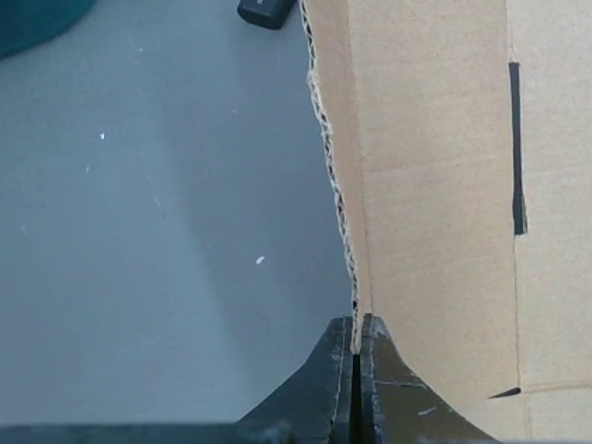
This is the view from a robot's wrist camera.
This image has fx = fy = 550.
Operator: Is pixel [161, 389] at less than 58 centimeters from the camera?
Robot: yes
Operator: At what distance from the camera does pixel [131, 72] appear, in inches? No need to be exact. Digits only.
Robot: 12
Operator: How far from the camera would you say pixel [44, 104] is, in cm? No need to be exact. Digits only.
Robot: 30
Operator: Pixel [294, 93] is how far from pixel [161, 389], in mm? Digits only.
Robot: 151
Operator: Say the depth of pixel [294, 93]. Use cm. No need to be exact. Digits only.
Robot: 28
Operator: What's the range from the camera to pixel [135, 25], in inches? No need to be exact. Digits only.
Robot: 12
